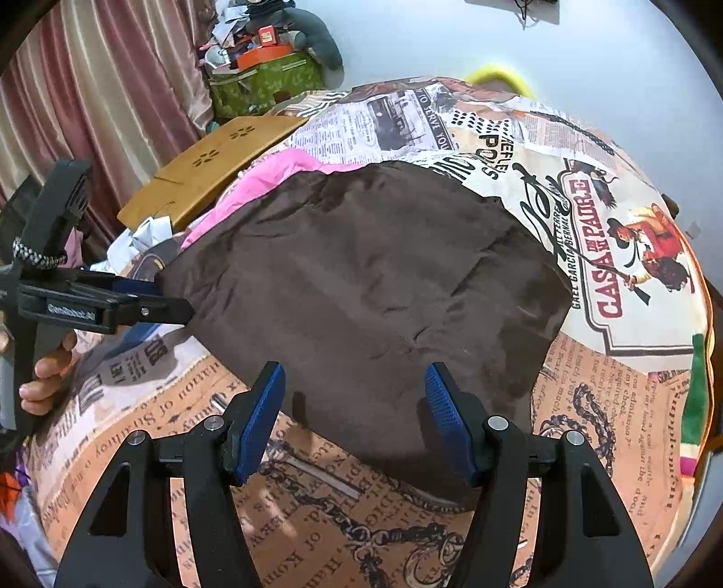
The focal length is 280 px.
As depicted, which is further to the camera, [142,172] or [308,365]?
[142,172]

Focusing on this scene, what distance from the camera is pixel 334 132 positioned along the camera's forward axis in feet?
1.625

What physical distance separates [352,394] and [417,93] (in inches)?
23.79

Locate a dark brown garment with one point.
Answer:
(362, 281)

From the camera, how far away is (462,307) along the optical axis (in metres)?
0.215

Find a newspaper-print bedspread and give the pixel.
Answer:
(611, 385)

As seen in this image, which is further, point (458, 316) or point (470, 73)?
point (470, 73)

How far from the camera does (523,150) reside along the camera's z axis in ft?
1.256

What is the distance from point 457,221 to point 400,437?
18.8 centimetres

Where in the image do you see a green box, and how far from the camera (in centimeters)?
(267,85), 107.2 centimeters

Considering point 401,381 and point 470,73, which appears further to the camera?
point 470,73

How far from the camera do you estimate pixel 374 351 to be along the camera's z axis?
0.177 metres

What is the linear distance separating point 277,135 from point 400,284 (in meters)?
0.599

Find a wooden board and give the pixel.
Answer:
(212, 172)

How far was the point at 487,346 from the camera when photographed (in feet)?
0.648

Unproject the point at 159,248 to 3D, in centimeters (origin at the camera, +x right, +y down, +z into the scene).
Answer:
(-31.3, -7.3, 35.0)

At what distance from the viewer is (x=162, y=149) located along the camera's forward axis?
3.687 feet

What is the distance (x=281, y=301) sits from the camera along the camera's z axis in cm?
19.2

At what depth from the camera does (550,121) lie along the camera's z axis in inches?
14.60

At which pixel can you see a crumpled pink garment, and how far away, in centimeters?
(280, 169), 38.4 centimeters

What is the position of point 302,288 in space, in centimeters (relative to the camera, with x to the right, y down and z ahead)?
(-4.3, -0.4, 20.3)

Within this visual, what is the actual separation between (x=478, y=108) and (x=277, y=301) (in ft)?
1.742
